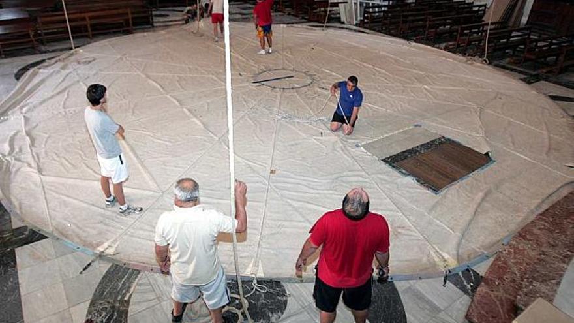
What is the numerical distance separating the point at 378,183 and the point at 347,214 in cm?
248

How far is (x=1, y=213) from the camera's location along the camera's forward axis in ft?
13.4

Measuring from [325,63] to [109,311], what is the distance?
22.2 feet

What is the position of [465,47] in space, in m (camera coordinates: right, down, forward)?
(4.47, -2.84, 9.72)

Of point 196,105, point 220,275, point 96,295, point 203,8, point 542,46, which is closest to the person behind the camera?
point 220,275

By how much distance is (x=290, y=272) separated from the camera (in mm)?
3498

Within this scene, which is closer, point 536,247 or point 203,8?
point 536,247

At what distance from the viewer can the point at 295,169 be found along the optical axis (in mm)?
4914

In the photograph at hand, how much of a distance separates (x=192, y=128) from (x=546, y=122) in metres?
5.61

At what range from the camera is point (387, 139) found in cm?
562

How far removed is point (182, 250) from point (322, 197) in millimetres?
2278

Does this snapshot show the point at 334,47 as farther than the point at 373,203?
Yes

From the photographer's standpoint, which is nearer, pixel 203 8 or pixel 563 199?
pixel 563 199

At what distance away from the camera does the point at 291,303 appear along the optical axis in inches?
126

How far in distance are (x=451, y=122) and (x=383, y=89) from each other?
1572mm

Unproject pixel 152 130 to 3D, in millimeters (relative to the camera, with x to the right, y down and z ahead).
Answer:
(-1967, -448, 5668)

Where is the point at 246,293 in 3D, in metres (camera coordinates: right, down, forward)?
(-0.34, 1.11, 3.28)

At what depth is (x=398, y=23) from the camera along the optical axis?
11.9 metres

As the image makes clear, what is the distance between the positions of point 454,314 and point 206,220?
2167 mm

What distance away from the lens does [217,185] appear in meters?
4.58

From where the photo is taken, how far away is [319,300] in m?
2.70

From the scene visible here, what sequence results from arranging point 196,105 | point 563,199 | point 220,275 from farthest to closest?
point 196,105 → point 563,199 → point 220,275

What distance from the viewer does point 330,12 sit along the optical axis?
536 inches
